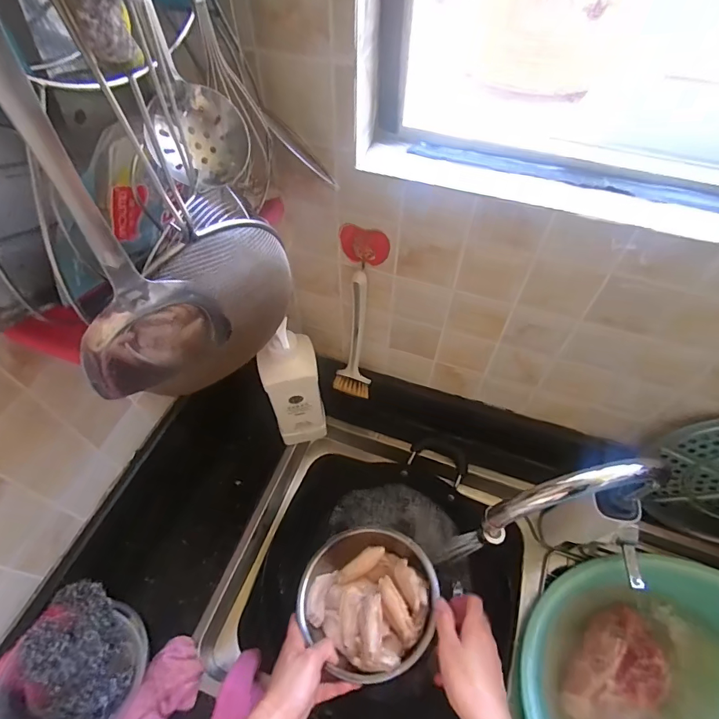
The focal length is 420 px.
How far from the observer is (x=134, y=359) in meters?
0.29

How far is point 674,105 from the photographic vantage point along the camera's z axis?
0.55 metres

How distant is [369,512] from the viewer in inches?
28.73

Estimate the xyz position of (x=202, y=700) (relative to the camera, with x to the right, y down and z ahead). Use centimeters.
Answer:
(-20.0, 43.3, 54.0)

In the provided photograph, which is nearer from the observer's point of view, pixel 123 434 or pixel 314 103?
pixel 314 103

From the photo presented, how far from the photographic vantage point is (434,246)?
1.586ft

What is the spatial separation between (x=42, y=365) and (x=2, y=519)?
0.546 feet

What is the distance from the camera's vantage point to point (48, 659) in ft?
1.48

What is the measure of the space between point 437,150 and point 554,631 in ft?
2.19

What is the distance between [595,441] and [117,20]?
0.72 metres

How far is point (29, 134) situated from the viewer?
18.9 centimetres

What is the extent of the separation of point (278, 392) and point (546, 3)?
2.103 ft

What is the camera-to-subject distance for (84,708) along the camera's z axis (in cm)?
45.0

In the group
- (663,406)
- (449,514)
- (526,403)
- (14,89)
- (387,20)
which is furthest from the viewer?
(449,514)

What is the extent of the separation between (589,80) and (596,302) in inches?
14.19

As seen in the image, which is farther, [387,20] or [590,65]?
[590,65]

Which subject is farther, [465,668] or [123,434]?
[123,434]

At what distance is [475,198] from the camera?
42.3 cm

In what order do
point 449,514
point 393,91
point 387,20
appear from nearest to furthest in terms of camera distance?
1. point 387,20
2. point 393,91
3. point 449,514

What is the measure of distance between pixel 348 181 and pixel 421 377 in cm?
33.1

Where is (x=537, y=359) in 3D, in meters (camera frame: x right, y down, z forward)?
(0.238, 0.000, 0.567)

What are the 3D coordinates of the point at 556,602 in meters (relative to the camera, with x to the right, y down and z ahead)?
(0.286, 0.353, 0.616)

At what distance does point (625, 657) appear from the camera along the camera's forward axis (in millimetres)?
596
